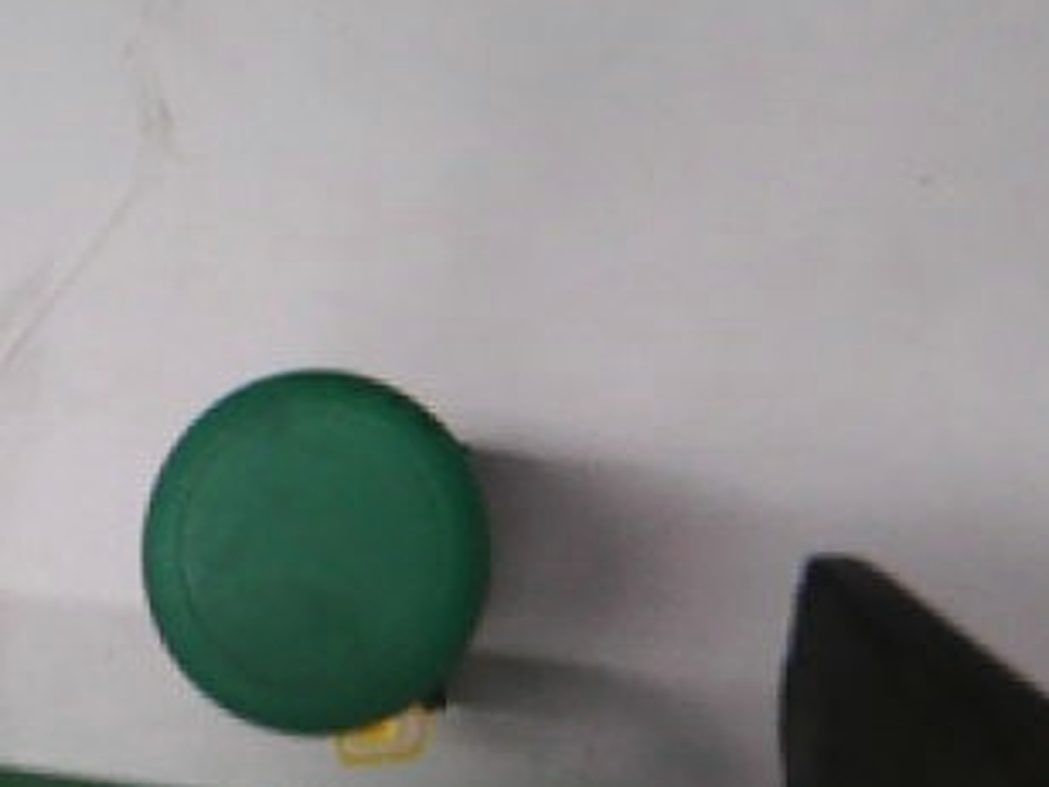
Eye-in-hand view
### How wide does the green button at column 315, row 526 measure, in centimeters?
Roughly 3.8 cm.

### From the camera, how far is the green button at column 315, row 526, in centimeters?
Around 18.6 cm.

